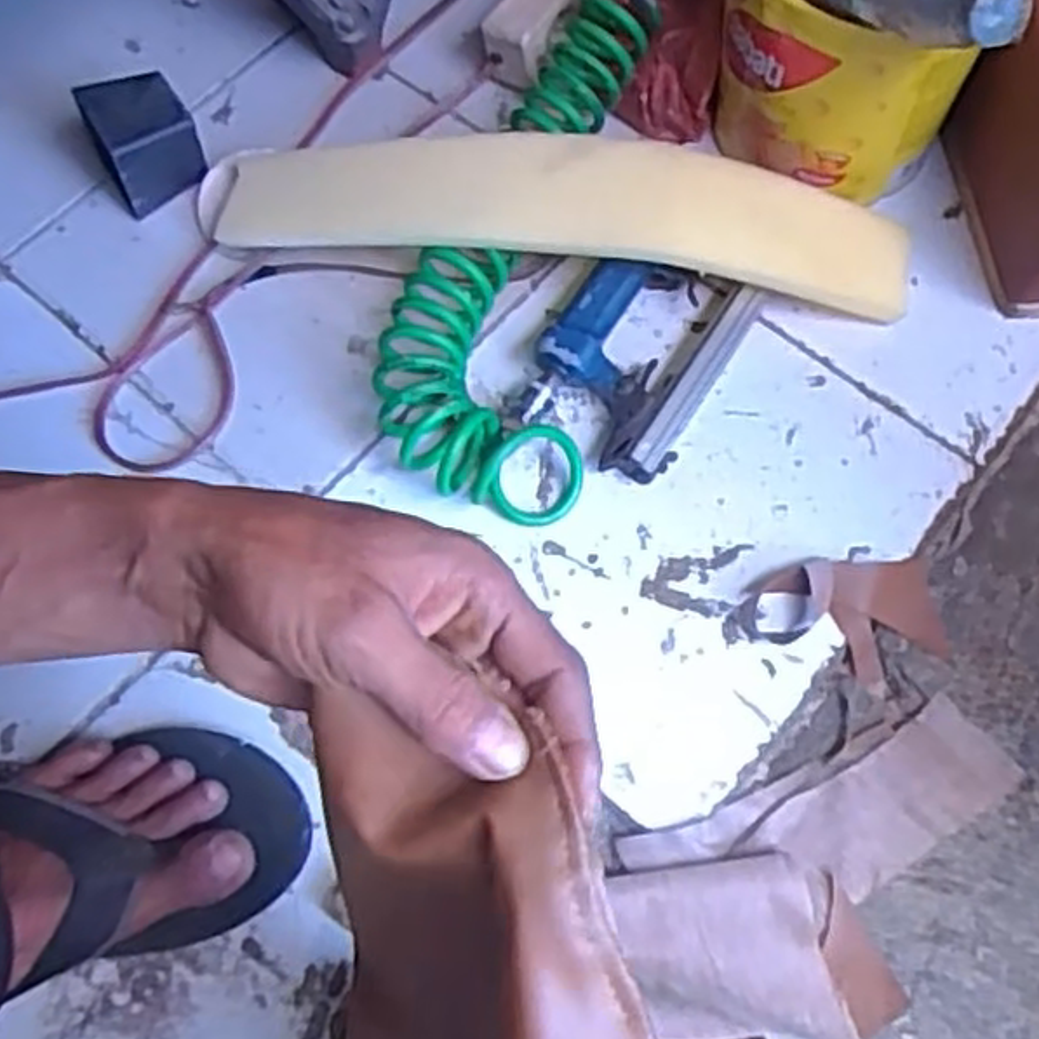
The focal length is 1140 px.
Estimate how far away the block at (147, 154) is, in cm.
79.1
